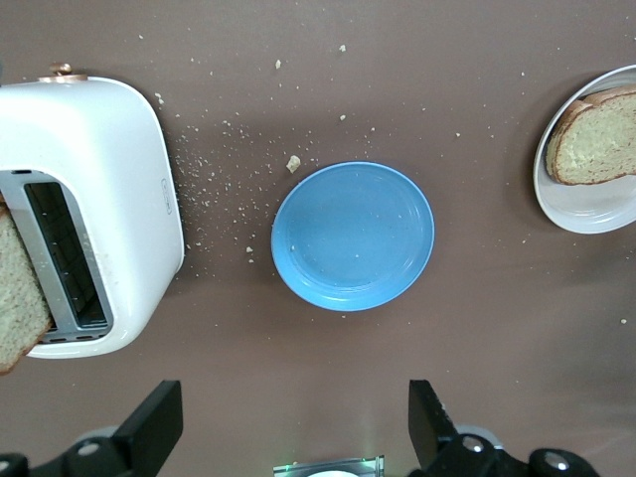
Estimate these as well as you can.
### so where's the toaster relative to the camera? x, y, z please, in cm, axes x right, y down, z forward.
(-16.9, -4.1, 27.5)

